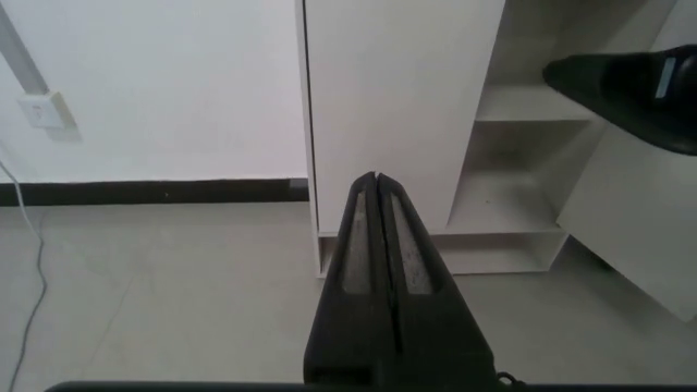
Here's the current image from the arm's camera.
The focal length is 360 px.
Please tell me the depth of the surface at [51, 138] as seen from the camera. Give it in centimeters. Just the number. 86.5
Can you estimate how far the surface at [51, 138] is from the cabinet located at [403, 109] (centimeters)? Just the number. 87.3
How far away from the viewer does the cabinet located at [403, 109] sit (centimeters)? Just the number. 56.4
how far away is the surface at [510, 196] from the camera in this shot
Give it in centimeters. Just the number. 83.6
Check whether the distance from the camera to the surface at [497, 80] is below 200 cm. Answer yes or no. Yes
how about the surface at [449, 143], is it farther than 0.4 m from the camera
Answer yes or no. Yes
